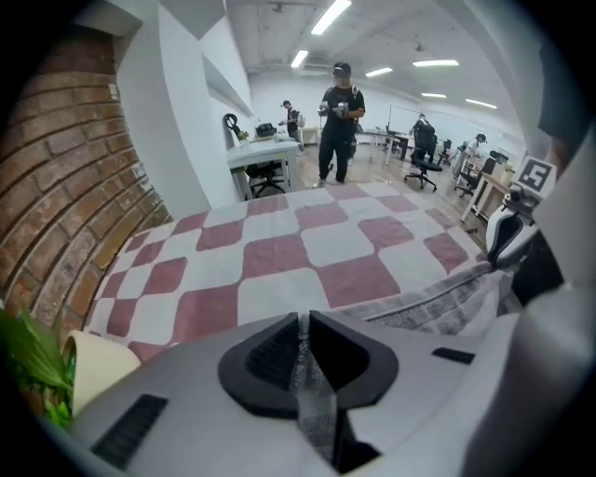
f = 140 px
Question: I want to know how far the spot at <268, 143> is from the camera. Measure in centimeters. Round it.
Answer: 106 cm

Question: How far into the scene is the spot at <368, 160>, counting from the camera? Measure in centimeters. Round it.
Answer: 335 cm

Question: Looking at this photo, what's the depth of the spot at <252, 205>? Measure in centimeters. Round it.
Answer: 28 cm

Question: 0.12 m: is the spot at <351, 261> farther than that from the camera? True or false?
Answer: true

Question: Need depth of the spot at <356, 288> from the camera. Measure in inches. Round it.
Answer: 6 in

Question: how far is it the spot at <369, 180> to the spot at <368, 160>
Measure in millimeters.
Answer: 1552 mm

